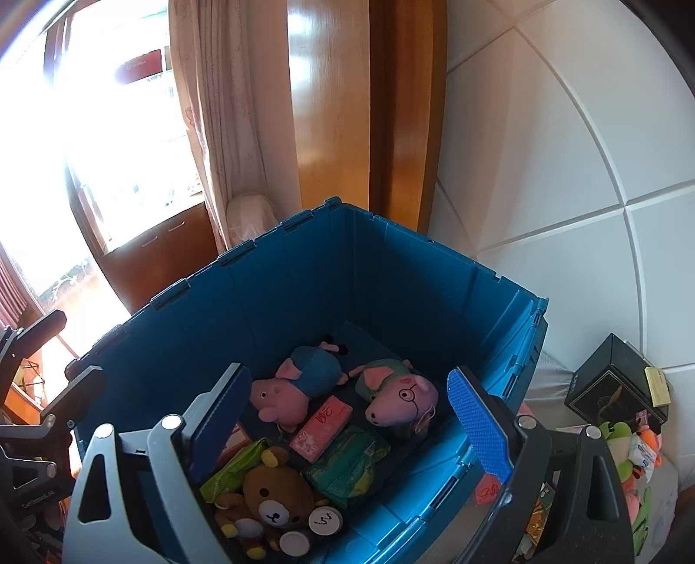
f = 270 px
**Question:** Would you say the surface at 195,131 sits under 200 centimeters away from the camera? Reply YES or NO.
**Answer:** YES.

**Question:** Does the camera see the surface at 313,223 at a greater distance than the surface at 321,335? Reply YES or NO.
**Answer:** NO.

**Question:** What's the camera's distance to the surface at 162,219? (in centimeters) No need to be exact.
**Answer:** 108 centimeters.

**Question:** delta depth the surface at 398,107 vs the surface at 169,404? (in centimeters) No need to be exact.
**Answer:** 11 centimeters.

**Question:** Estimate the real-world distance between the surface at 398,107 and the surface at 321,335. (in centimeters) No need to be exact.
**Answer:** 54 centimeters.

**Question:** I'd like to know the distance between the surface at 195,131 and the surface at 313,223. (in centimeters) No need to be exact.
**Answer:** 88 centimeters.

